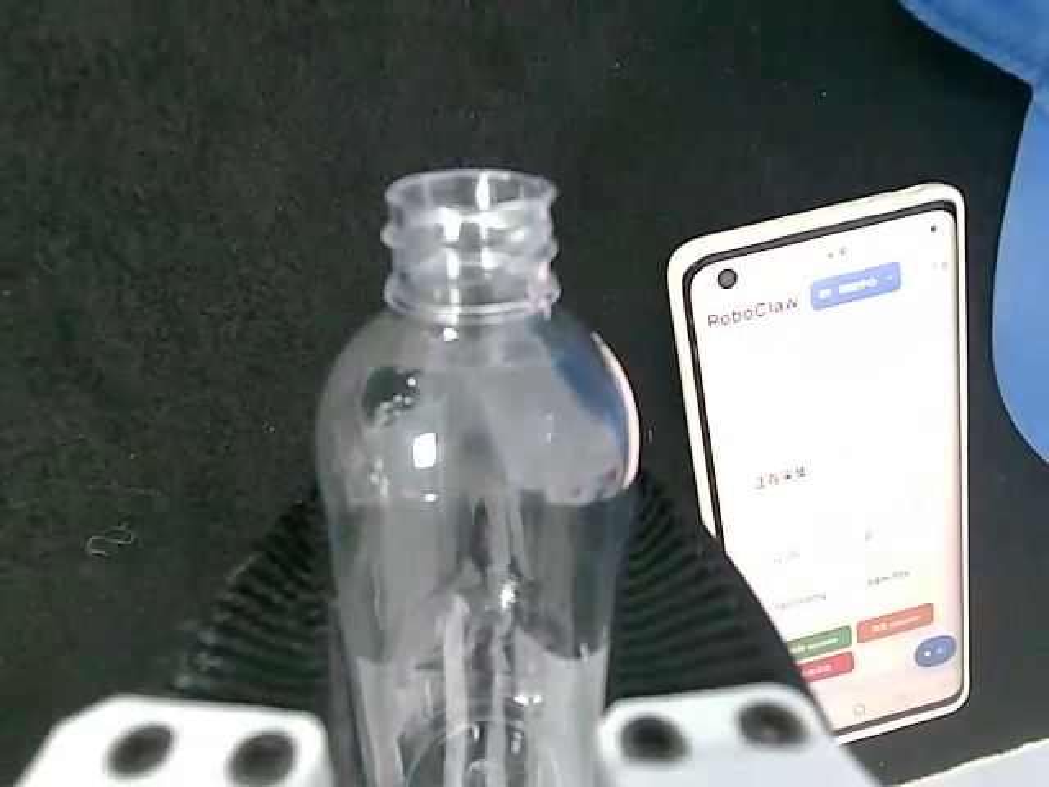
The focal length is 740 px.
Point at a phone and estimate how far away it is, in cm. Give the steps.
Position in the image: (828, 461)
Endpoints: (696, 490), (967, 451)
Apparent size = √((967 - 696)² + (490 - 451)²) = 274 px
Real size ≈ 7.8 cm
Distance = focal length · real size / apparent size = 740 · 7.8 / 274 = 21.1 cm
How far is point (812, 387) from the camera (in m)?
0.197
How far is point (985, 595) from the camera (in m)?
0.230
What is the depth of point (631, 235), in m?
0.186
